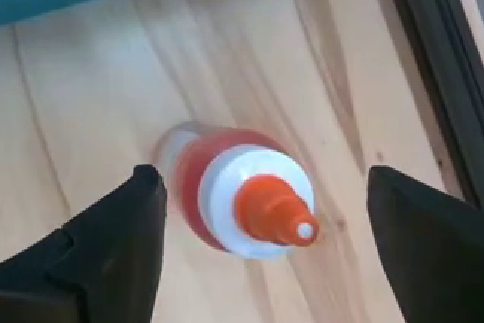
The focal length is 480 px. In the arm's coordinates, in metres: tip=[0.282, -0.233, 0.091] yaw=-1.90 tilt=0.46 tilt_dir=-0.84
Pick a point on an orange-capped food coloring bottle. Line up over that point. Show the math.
Orange-capped food coloring bottle: at (243, 201)
Where the gripper would land: (268, 182)
Offset right in the picture ≈ -0.005 m
Offset up in the picture ≈ -0.005 m
Picture right, in the arm's axes = (cos(yaw), sin(yaw)) = (cos(-1.90), sin(-1.90)) = (-0.323, -0.946)
Picture up, in the arm's axes = (-sin(yaw), cos(yaw)) = (0.946, -0.323)
Move = offset right · picture right + offset up · picture up = -0.005 · (-0.323, -0.946) + (-0.005) · (0.946, -0.323) = (-0.003, 0.006) m
New position = tip + move = (0.282, -0.233) + (-0.003, 0.006) = (0.279, -0.227) m
Length of the move = √((-0.003)² + 0.006²) = 0.007 m
Already lined up (within 0.02 m)? 0.007 < 0.02, so yes
